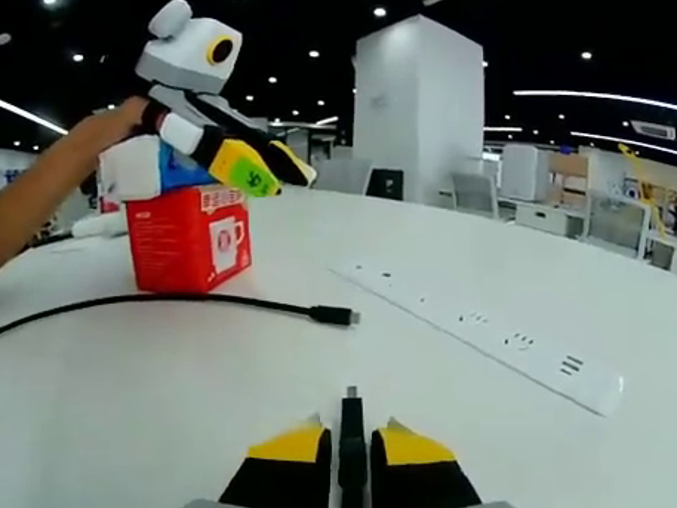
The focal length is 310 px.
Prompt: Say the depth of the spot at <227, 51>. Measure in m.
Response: Roughly 0.205 meters

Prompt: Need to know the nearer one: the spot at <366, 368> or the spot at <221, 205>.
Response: The spot at <366, 368>

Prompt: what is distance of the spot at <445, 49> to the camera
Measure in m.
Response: Roughly 2.327 meters

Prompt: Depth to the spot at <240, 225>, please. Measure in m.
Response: Roughly 0.307 meters

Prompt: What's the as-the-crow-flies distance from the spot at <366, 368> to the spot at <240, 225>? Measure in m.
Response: Roughly 0.205 meters

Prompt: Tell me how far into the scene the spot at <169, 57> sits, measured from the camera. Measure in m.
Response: Roughly 0.175 meters

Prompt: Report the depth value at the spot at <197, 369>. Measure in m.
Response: Roughly 0.156 meters

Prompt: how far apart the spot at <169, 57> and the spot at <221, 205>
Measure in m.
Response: Roughly 0.141 meters

